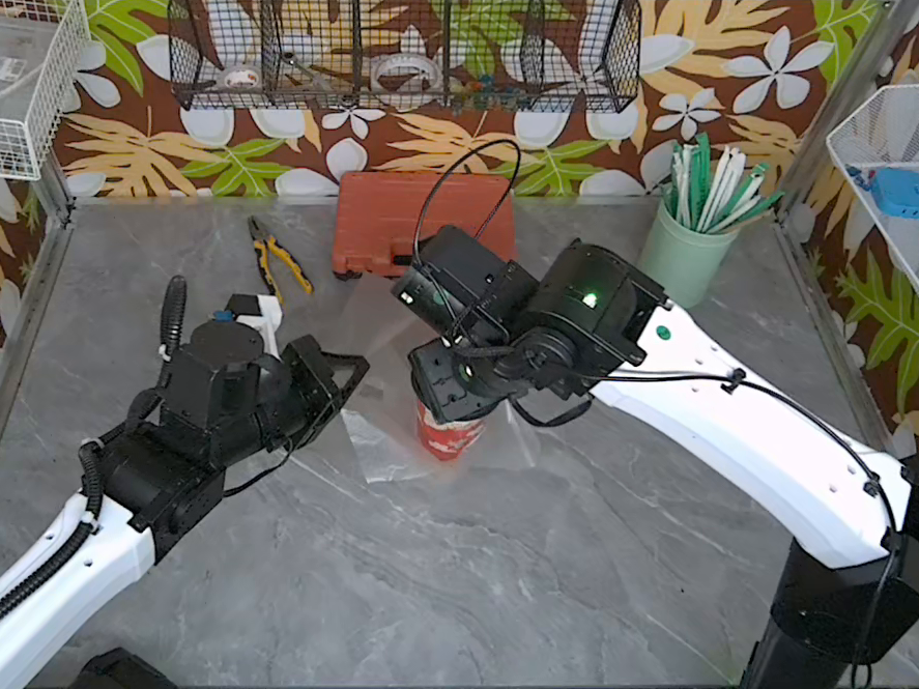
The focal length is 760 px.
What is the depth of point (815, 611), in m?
0.468
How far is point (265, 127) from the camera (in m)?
1.164
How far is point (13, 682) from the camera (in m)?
0.456
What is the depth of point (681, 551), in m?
0.881
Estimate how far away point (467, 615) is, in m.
0.837
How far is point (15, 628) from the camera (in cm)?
45.5
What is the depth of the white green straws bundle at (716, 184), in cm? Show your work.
Actual size ≈ 12.1 cm
Opposite edges: (669, 184), (764, 184)
Apparent size = 764 − 669 = 95 px
Depth = focal length × actual size ÷ apparent size = 760 × 12.1 ÷ 95 = 96.8 cm
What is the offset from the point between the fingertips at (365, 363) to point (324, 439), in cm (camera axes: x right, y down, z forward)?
-3.7, 6.7, -4.2
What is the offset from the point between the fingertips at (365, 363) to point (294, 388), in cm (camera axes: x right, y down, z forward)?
-5.9, 1.1, -9.4
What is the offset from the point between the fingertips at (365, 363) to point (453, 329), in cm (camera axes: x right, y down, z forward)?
6.6, -4.9, -23.3
